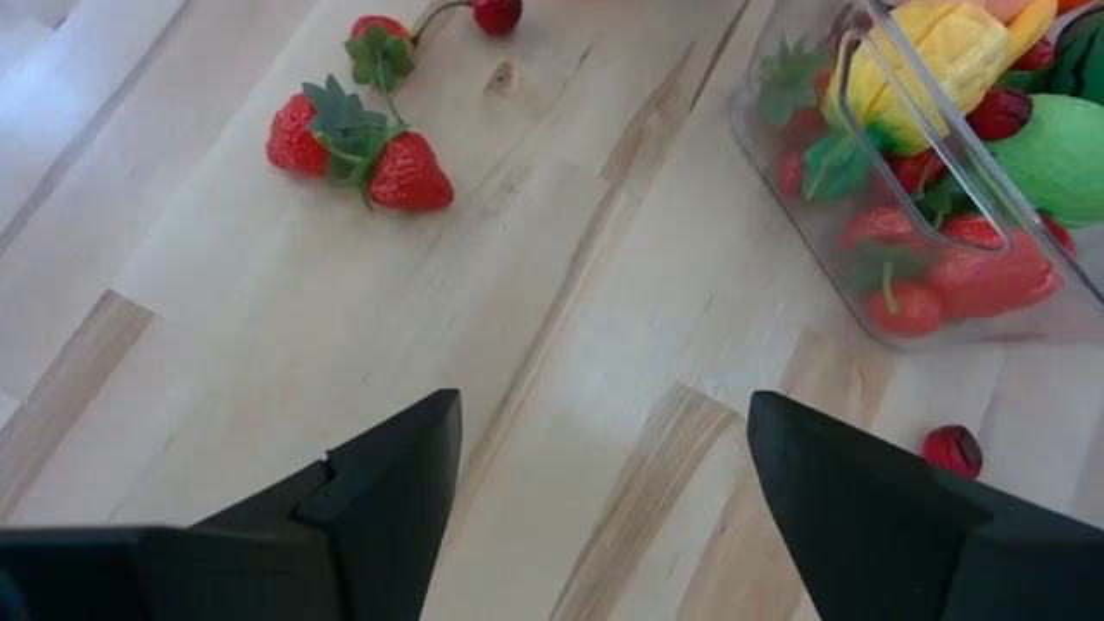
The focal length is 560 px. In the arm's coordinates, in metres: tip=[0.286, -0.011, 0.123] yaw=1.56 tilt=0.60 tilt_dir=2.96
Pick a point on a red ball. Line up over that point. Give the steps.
Red ball: pixel (953, 449)
Spot straight below the gripper: (548, 436)
Error right in the image ~ 0.162 m
Error up in the image ~ -0.006 m
Image right, in the arm's axes = (cos(yaw), sin(yaw)) = (cos(1.56), sin(1.56)) = (0.011, 1.000)
Image up, in the arm's axes = (-sin(yaw), cos(yaw)) = (-1.000, 0.011)
Move = error right * image right + error up * image up = 0.162 * (0.011, 1.000) + (-0.006) * (-1.000, 0.011) = (0.008, 0.162) m
New position = tip + move = (0.286, -0.011) + (0.008, 0.162) = (0.294, 0.151) m
Distance to move = sqrt(0.008**2 + 0.162**2) = 0.162 m
Lined up to begin with (within 0.02 m)? 0.162 >= 0.02, so no
